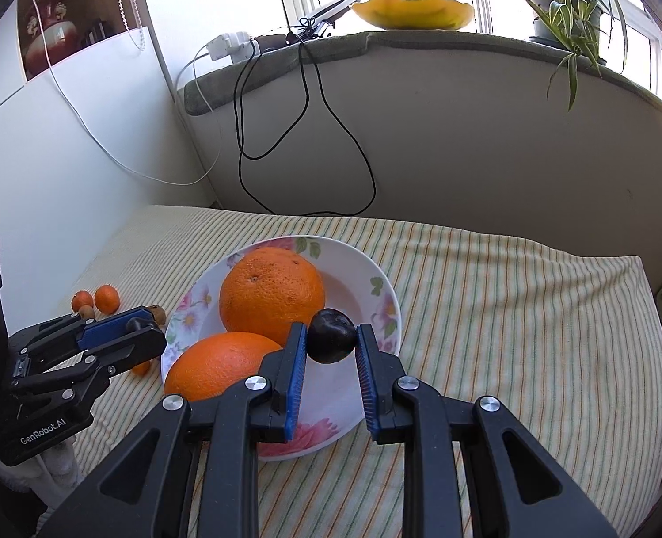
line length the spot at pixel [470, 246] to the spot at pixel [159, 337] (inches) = 10
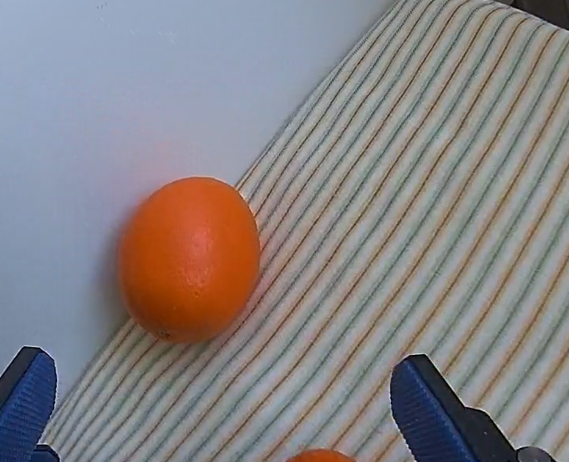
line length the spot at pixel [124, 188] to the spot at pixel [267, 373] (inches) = 4
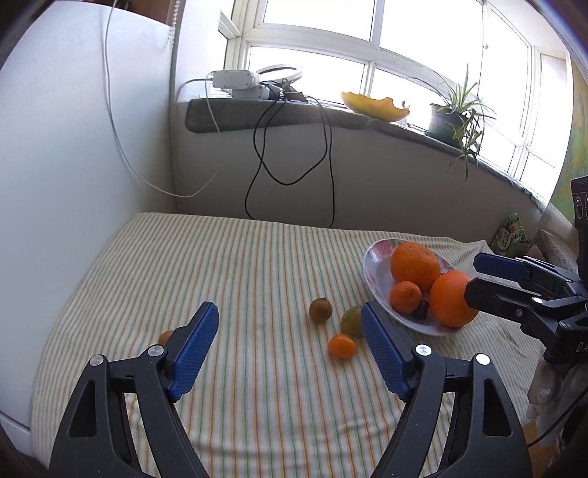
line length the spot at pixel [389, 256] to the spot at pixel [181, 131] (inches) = 20
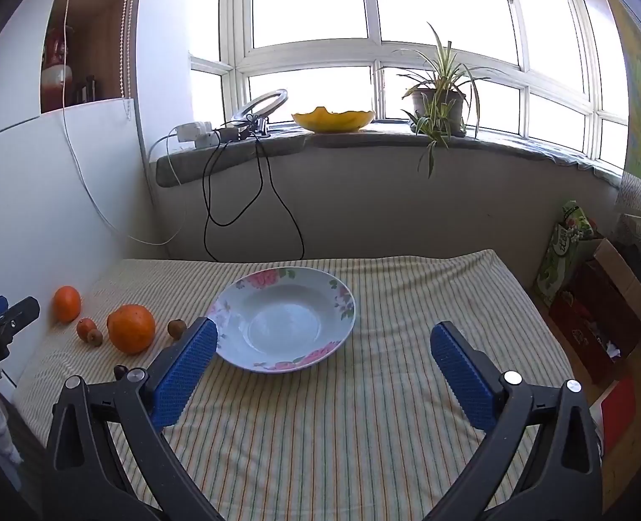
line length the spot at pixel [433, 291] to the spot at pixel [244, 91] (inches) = 51
